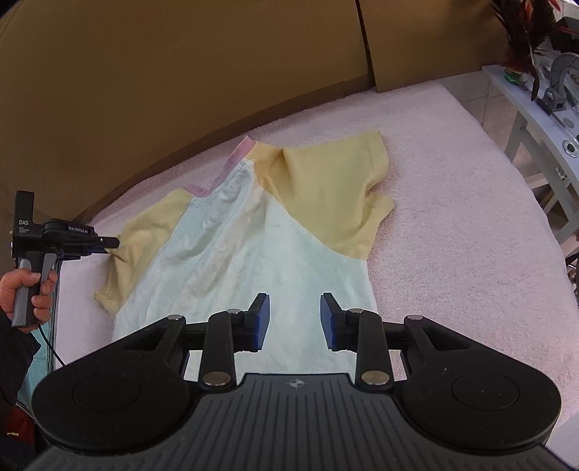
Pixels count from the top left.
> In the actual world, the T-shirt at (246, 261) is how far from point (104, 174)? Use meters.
0.336 m
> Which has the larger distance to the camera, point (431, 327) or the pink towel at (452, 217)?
The pink towel at (452, 217)
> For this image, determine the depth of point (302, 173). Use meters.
0.293 m
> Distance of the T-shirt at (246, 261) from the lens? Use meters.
0.270 m
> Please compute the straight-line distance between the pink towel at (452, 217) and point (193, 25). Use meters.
0.346 m
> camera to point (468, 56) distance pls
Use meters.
0.259 m
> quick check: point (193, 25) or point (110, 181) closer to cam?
Point (193, 25)
